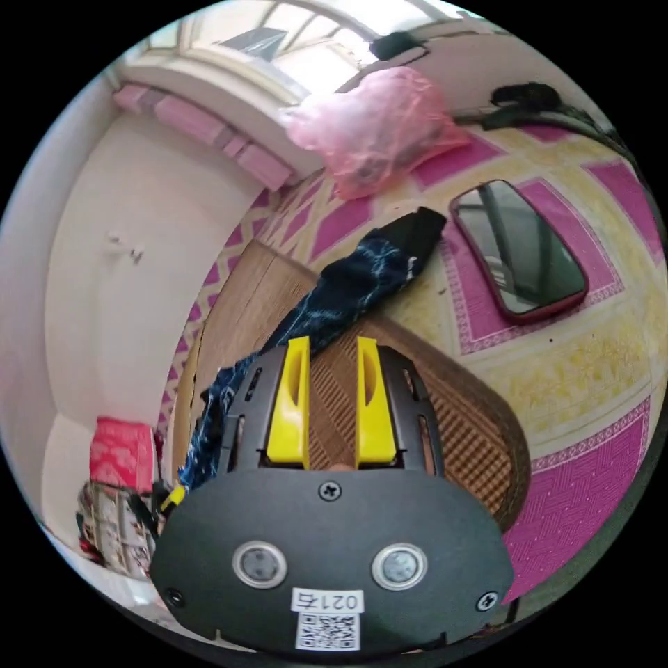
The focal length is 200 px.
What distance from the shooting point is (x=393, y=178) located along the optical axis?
36.7cm

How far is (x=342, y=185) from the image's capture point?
1.452 feet

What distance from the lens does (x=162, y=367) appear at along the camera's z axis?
5.436 ft

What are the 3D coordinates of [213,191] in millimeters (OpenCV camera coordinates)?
(-1088, -1305, 1241)

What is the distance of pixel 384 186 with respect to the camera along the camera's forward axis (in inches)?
15.35

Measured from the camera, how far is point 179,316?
1557mm

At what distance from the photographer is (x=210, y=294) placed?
63.75 inches

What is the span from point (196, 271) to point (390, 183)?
5.920 feet

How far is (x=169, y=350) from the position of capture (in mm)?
1632

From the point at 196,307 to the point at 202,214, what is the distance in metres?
0.871

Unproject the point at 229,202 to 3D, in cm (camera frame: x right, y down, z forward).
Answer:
(-95.5, -121.2, 135.5)

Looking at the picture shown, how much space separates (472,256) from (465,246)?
0.065 ft

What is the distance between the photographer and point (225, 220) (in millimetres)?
1410

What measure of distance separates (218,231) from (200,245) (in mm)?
210

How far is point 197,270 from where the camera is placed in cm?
147.6

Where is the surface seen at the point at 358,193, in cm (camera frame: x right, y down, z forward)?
(5.7, -37.9, 43.2)

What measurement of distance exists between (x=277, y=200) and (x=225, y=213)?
0.489 meters

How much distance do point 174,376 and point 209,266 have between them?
131.1 cm
